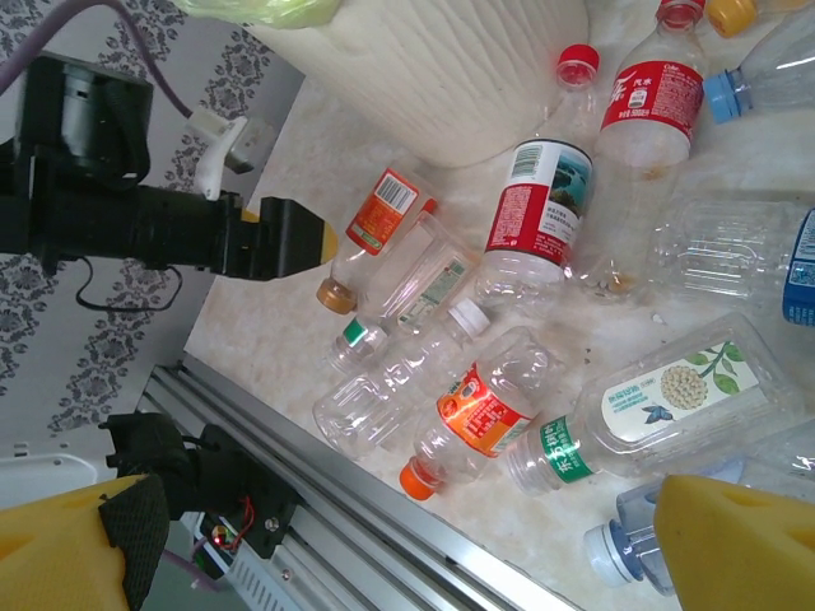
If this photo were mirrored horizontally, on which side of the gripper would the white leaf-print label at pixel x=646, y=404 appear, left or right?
Left.
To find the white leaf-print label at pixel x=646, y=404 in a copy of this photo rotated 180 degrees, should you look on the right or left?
Left.
